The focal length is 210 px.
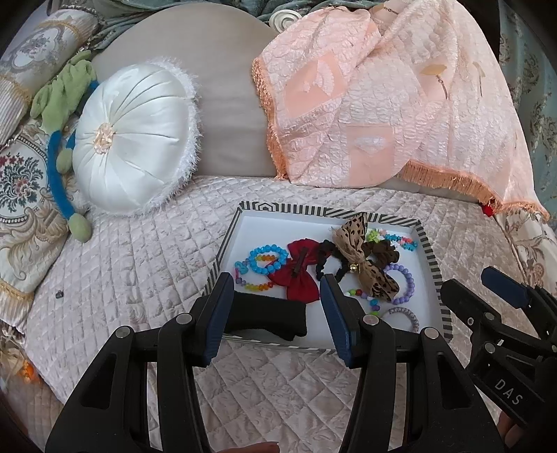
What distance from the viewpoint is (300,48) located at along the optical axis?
1.103 feet

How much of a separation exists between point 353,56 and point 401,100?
0.14 m

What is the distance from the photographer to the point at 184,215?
409mm

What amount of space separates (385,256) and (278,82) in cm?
39.2

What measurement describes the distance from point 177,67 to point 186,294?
19.35 inches

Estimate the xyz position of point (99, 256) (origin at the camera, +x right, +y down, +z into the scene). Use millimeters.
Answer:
(-363, 59, 330)

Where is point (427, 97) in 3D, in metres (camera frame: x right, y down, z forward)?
(0.323, -0.278, 0.306)

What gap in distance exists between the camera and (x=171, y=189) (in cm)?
39.9

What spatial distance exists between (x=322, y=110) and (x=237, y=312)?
15.06 inches

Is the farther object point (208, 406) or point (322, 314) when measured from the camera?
point (322, 314)

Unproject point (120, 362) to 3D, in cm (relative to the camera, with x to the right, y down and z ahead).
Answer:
(-5.3, 4.6, 4.8)

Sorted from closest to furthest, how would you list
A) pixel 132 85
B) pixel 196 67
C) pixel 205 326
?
1. pixel 205 326
2. pixel 132 85
3. pixel 196 67

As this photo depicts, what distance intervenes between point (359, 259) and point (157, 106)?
0.46 metres

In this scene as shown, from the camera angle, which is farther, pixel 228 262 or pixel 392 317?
pixel 228 262

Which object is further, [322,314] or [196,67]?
[196,67]

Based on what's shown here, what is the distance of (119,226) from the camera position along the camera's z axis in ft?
1.28

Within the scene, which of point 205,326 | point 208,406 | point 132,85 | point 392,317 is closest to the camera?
point 205,326

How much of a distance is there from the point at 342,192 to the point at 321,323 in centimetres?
30.1

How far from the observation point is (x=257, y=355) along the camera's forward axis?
0.22 m

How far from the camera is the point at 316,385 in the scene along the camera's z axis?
7.62 inches

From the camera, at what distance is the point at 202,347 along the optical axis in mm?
66

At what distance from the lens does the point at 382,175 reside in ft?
1.38

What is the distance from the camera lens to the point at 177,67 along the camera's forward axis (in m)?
0.36
